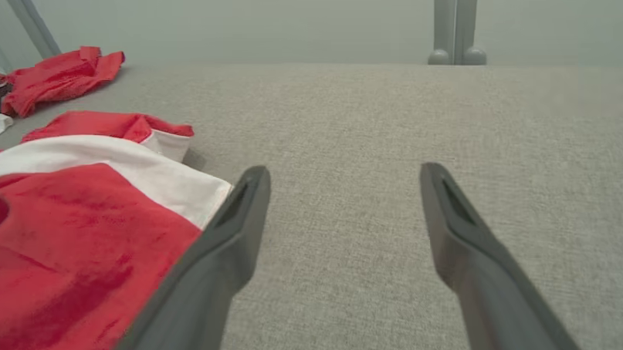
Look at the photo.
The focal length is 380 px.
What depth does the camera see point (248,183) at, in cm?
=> The camera is 10.2cm from point (248,183).
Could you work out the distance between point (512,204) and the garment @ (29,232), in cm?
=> Around 25.6cm, point to point.
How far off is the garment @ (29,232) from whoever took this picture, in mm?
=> Maybe 188mm.
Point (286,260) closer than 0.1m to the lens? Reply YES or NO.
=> NO
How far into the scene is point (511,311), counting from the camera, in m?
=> Roughly 0.067m.
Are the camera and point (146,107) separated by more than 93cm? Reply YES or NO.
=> NO
